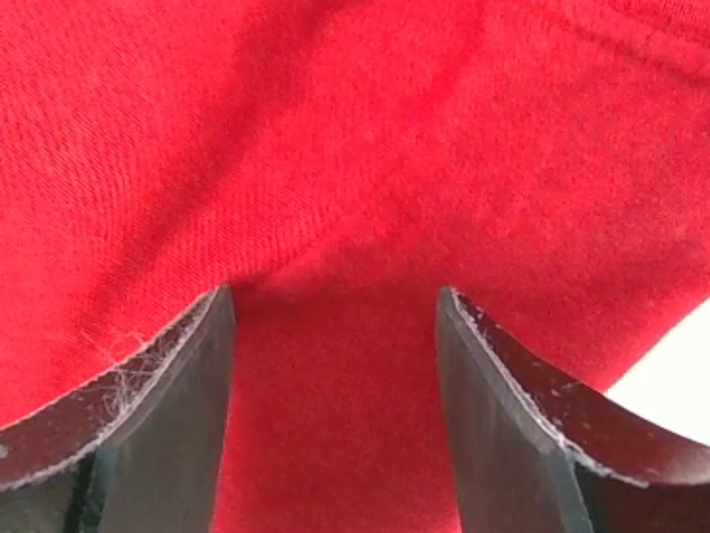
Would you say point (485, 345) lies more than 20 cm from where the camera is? no
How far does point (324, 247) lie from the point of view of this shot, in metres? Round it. 0.16 m
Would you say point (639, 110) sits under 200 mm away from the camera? yes
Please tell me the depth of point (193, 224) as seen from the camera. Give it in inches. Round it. 6 in
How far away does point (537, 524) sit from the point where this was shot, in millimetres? 77 mm
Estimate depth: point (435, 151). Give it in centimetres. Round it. 15 cm
